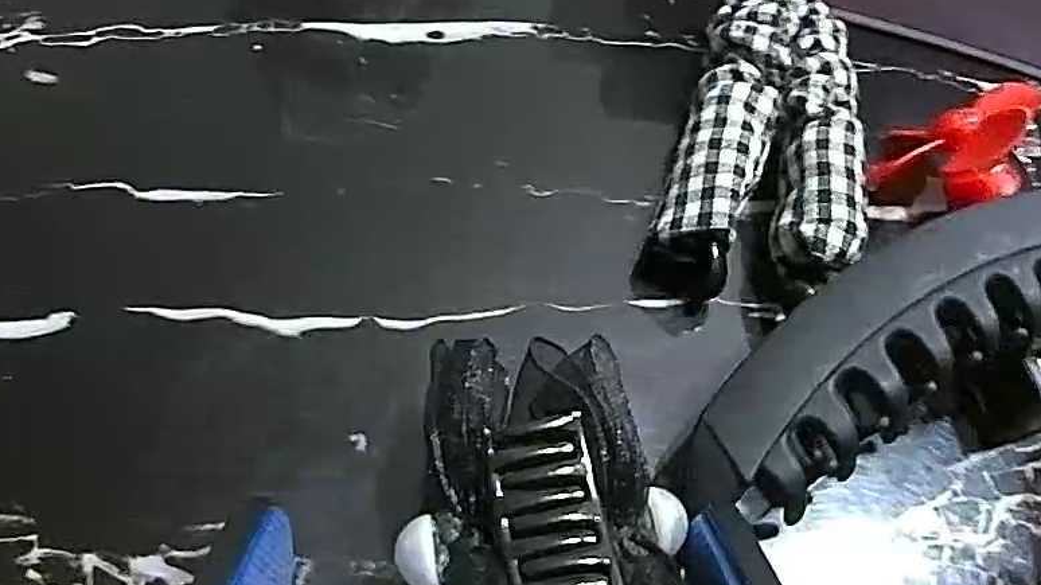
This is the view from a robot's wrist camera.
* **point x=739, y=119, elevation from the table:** 21 mm
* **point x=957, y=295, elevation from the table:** 32 mm
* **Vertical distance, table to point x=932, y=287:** 32 mm
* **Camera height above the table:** 132 mm
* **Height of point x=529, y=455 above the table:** 31 mm
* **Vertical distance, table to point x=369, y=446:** 0 mm
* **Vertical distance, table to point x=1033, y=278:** 35 mm
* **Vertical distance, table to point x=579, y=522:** 29 mm
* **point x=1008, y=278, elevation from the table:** 34 mm
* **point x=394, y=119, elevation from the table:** 0 mm
